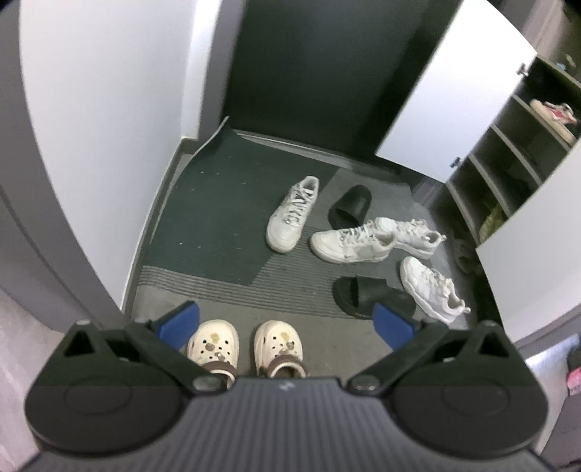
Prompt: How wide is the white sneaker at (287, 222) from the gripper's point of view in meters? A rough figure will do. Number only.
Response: 0.09

